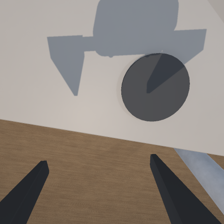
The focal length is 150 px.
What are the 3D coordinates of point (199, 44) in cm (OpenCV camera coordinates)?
(10.6, -8.2, 18.1)

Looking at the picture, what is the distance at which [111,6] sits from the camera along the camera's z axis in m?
0.162

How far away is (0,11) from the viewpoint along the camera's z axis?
0.519 ft

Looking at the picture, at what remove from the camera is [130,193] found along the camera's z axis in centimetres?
115.1

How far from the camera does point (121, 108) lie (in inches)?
8.06

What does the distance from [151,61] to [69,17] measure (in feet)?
0.346

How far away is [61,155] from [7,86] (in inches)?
35.12

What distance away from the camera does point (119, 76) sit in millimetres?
189

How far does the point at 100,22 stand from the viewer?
0.547 ft

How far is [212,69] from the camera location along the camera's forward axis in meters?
0.192

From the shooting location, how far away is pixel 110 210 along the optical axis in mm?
1204

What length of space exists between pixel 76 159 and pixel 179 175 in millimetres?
765

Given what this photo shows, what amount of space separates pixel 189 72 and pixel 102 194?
1175 mm

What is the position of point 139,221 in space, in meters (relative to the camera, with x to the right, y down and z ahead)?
(0.237, 0.939, 1.273)

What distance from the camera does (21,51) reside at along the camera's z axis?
0.173 m

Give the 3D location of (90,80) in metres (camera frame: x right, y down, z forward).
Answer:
(-0.027, -0.040, 0.189)

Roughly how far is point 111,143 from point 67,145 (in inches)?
11.10

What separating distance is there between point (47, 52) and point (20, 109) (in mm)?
83
